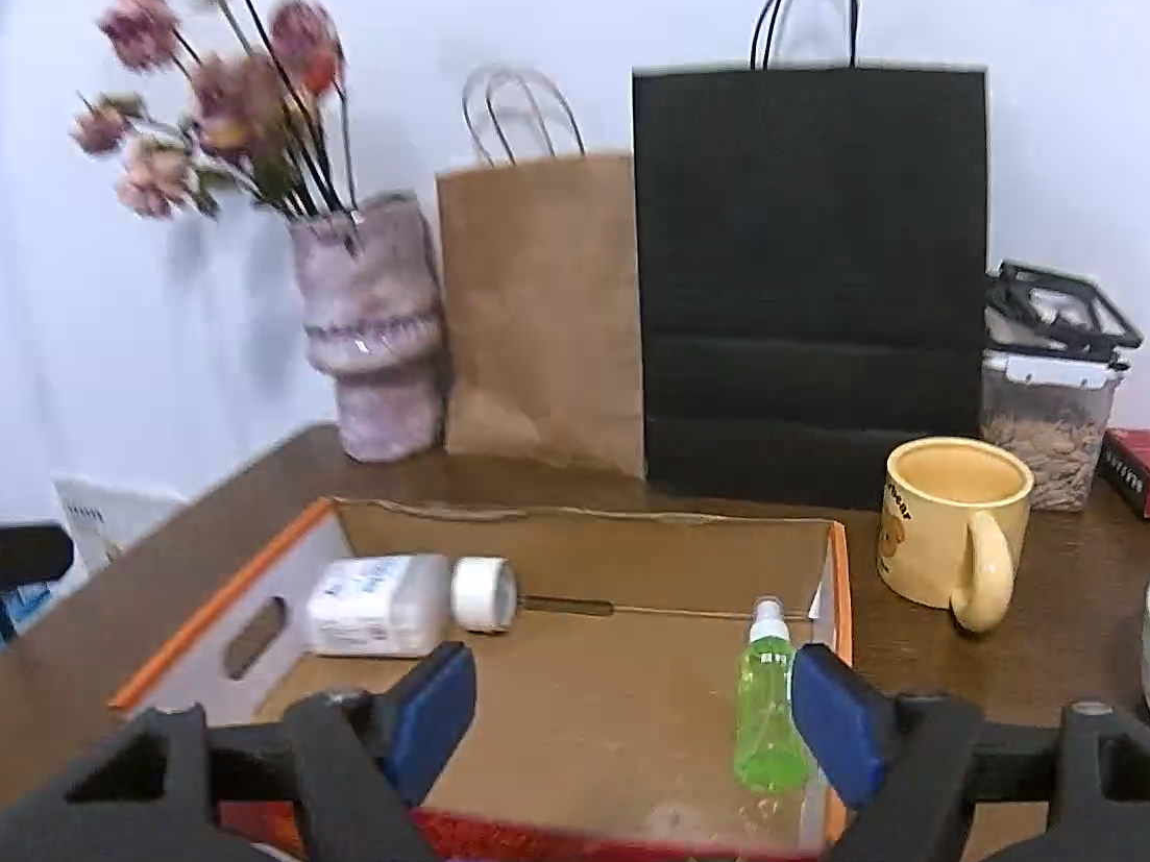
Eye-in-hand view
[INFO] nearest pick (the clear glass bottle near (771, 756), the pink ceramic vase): the clear glass bottle
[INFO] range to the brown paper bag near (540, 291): 64cm
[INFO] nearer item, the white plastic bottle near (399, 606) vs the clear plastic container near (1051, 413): the white plastic bottle
